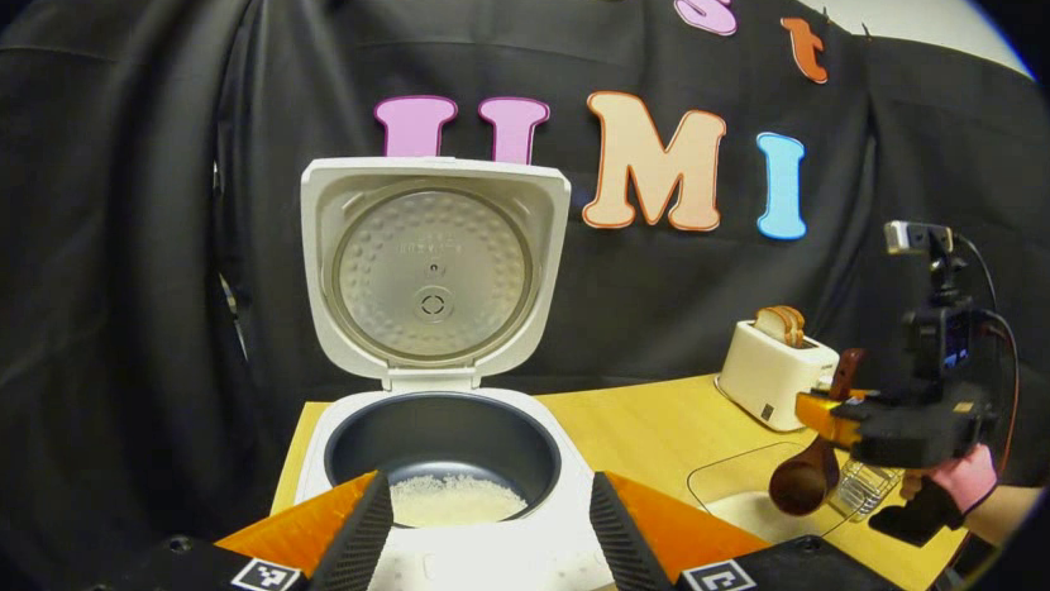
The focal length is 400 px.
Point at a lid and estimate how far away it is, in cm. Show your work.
Position in the image: (430, 229)
Edges: (306, 273), (555, 273)
Size in pixels = 555 − 306 = 249 px
True size ≈ 22.3 cm
Distance from the camera = focal length × true size ÷ size in pixels = 400 × 22.3 ÷ 249 = 35.8 cm
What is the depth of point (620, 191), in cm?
70.1
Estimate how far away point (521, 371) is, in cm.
80.6
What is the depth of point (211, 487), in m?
0.517
